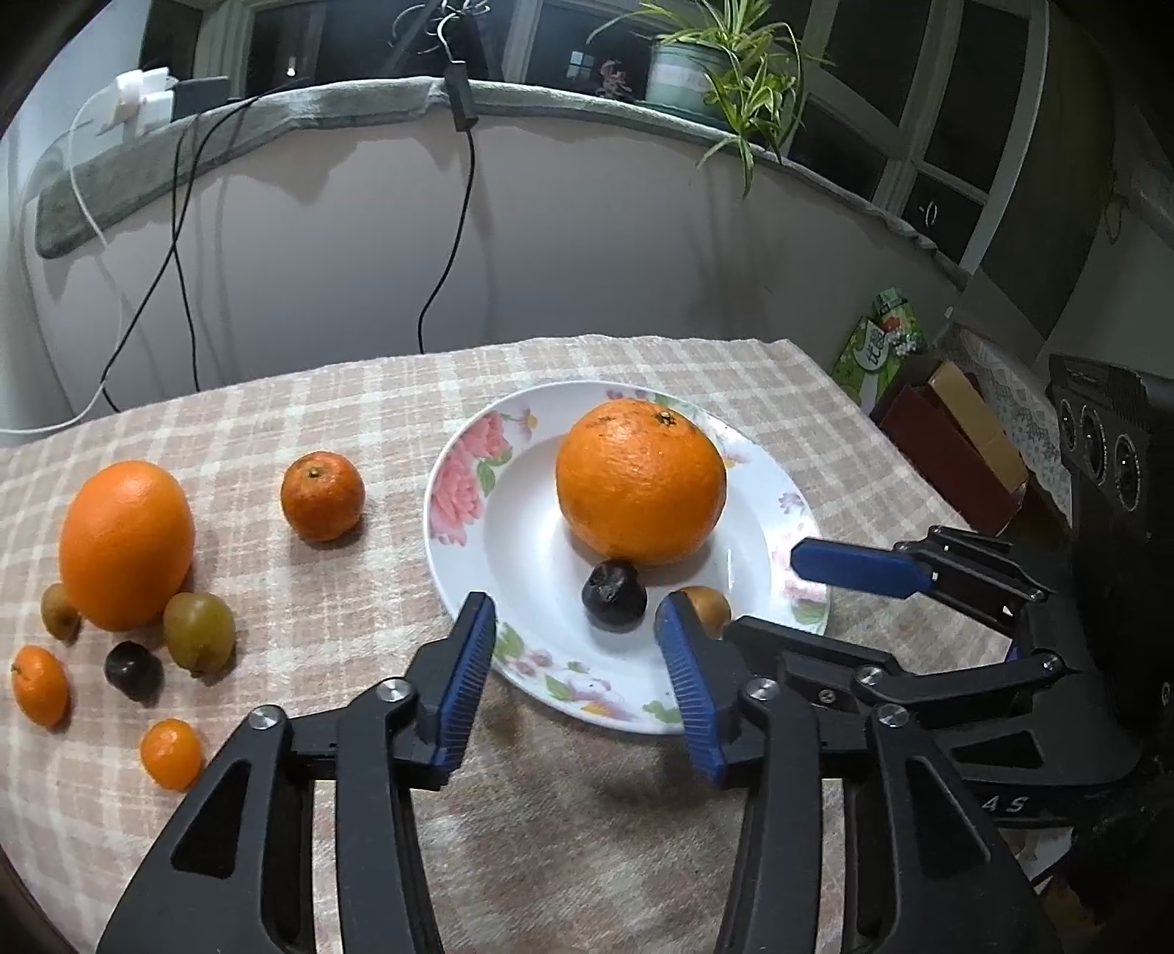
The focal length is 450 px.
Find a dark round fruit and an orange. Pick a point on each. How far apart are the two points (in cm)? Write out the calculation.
Dark round fruit: pixel (613, 594), depth ≈ 16.5 cm
Orange: pixel (637, 472), depth ≈ 16.1 cm
Difference in the image plane ≈ 4.6 cm
Depth difference = 16.5 - 16.1 = 0.4 cm
Straight-line distance = sqrt(difference in the image plane^2 + depth difference^2) = sqrt(4.6^2 + 0.4^2) = 4.6 cm
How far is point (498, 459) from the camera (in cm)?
20.0
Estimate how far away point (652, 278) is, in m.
0.483
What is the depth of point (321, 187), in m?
0.276
